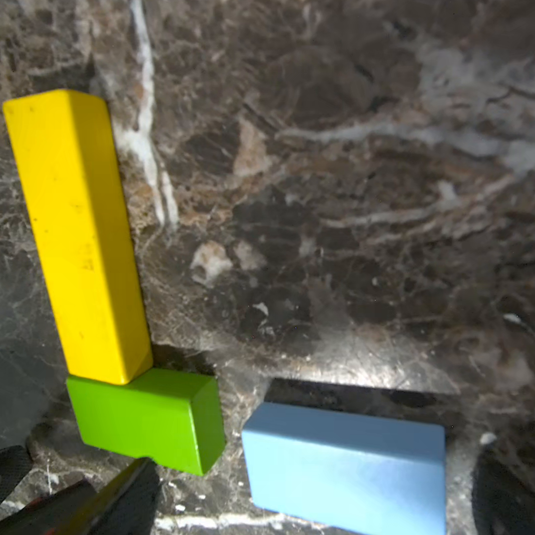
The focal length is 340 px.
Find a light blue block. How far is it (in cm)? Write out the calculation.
Location: (342, 470)
Edges: (246, 462), (444, 490)
Size in the image = sqrt((444 - 246)^2 + (490 - 462)^2) = 200 px
Real size ≈ 5.8 cm
Depth = focal length * real size / size in the image = 340 * 5.8 / 200 = 9.9 cm
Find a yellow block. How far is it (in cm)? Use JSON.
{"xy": [59, 126], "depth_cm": 9.8}
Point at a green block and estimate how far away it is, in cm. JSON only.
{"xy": [156, 417], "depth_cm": 11.6}
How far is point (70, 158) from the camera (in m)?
0.10
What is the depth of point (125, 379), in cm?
11.9
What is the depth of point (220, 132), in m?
0.10
